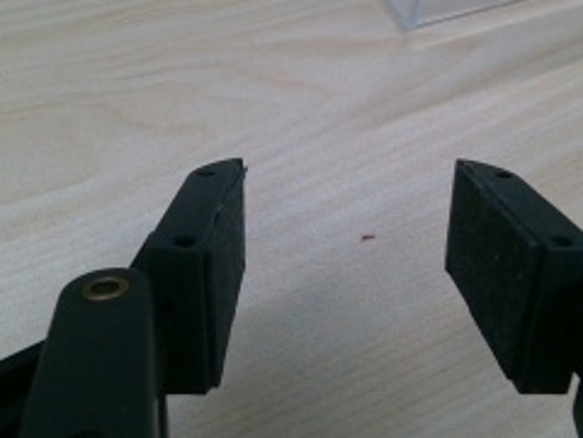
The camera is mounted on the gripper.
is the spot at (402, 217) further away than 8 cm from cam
yes
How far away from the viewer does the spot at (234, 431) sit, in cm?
Estimated at 11.5 cm.
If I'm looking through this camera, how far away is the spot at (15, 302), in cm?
It's about 12.6 cm away.
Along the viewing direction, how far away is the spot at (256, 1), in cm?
It's about 17.9 cm away.
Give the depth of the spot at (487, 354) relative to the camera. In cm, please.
Roughly 12.5 cm.
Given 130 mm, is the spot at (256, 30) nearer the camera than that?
no
